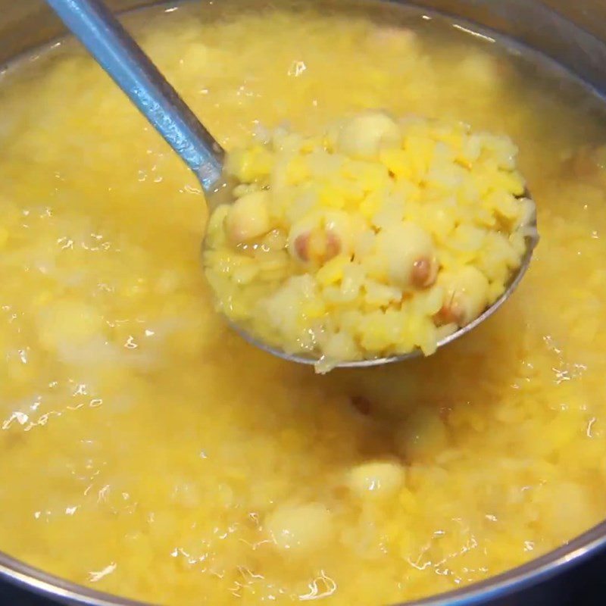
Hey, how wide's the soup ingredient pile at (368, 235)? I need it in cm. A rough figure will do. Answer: about 9 cm
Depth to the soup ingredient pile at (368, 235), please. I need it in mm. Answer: about 302 mm
